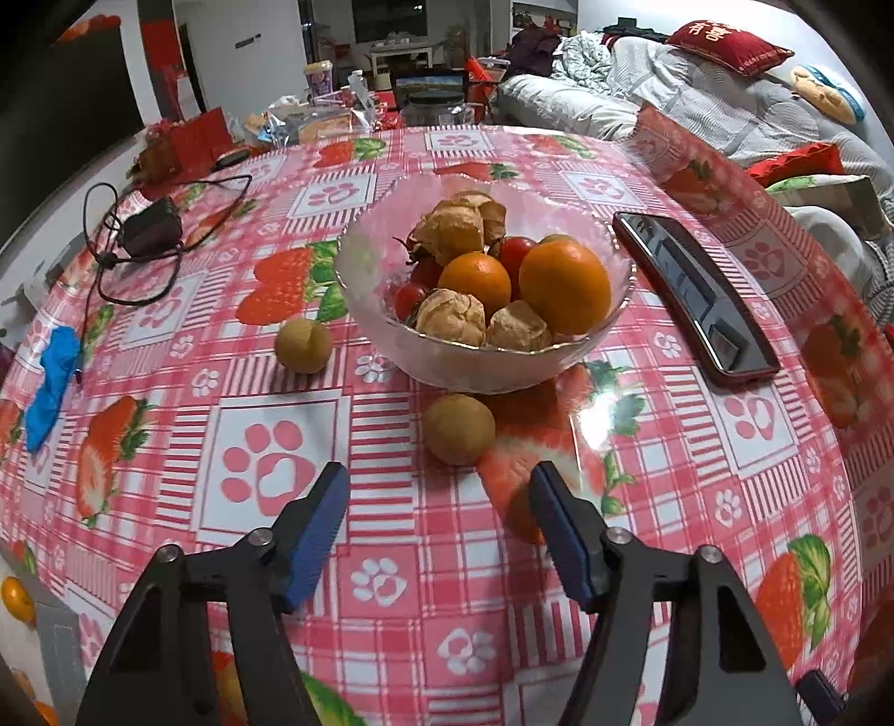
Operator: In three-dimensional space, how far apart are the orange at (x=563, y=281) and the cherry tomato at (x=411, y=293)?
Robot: 7.1 centimeters
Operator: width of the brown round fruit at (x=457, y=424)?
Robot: 2.5 centimeters
